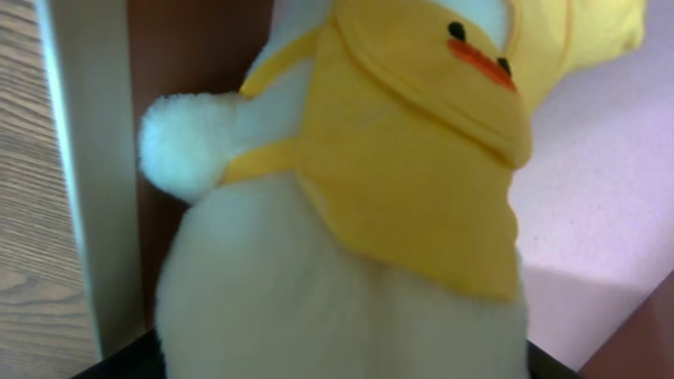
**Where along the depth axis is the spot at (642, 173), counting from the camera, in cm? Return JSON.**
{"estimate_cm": 12.8}

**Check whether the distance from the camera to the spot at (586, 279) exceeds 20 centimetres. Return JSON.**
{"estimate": false}

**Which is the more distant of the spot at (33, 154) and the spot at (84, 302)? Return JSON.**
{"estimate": "spot at (84, 302)"}

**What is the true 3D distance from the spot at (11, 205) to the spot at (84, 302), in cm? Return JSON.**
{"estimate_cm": 6.7}

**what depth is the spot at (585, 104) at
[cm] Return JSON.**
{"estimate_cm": 11.9}

